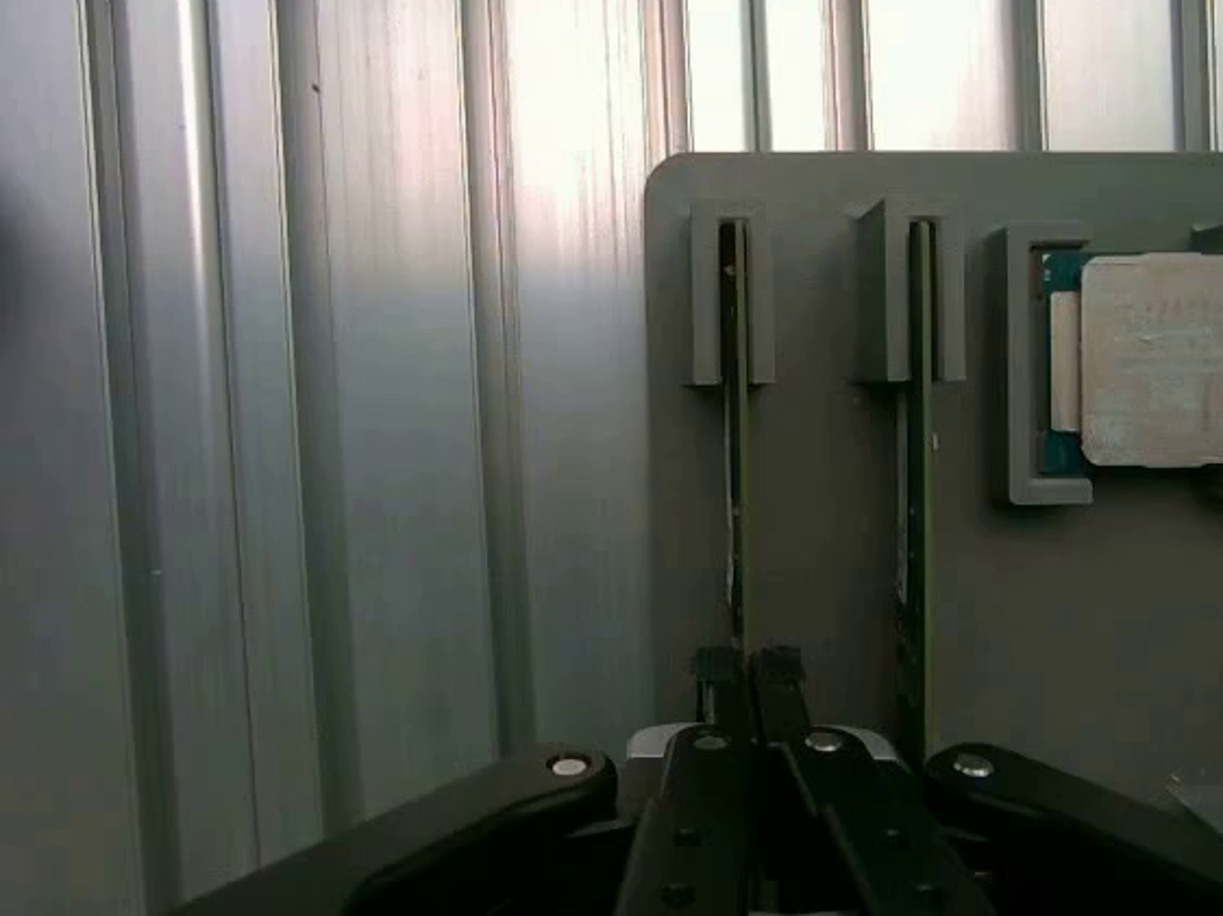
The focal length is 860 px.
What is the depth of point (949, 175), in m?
0.184
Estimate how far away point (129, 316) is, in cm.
18.5
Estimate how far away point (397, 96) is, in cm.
18.7
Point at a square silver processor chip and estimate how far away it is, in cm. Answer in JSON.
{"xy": [1178, 327], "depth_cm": 17.1}
